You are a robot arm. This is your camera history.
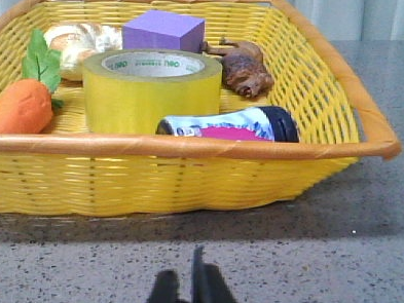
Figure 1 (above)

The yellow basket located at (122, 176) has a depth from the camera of 0.26 m.
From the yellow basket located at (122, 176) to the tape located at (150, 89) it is 0.11 m.
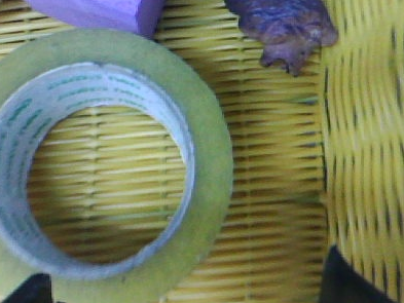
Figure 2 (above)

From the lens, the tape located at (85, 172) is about 0.24 m away.
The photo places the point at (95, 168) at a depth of 0.24 m.
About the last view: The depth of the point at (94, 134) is 0.25 m.
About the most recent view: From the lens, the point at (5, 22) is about 0.25 m away.
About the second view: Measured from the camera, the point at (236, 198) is 0.24 m away.
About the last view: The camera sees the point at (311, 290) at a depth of 0.23 m.
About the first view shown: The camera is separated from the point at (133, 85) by 0.36 m.
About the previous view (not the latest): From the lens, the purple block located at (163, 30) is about 0.46 m away.
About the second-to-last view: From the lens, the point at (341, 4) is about 0.73 m away.
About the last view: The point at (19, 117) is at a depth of 0.21 m.
